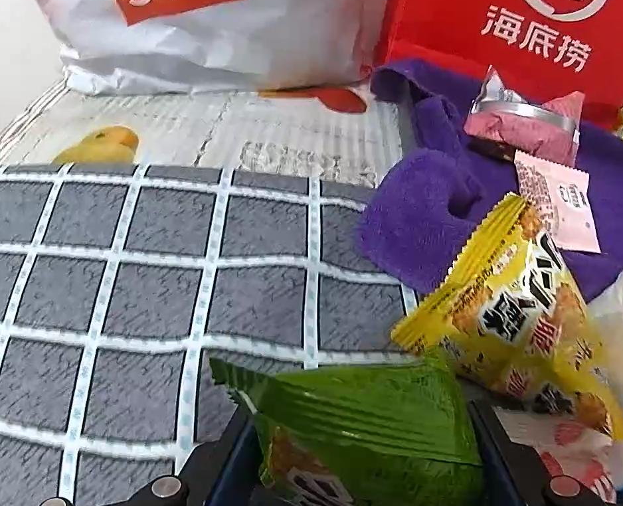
Prompt: Camera-to-yellow snack packet at 511,306 range?
A. 19 centimetres B. 4 centimetres C. 12 centimetres D. 7 centimetres
Response: C.

Prompt: Which one is deeper in the image, the green snack packet at 371,459 or the white grid at 38,306?
A. the white grid B. the green snack packet
Response: A.

Prompt: Based on this photo, what's the distance between the purple towel at 425,212 and the yellow snack packet at 511,306?
A. 9 centimetres B. 5 centimetres
Response: B.

Prompt: Estimate the real-world distance between the white grid at 38,306 and the green snack packet at 371,459.
A. 60 centimetres B. 14 centimetres C. 29 centimetres D. 123 centimetres
Response: B.

Prompt: What is the depth value of the surface at 444,398?
A. 4 centimetres B. 9 centimetres
Response: B.

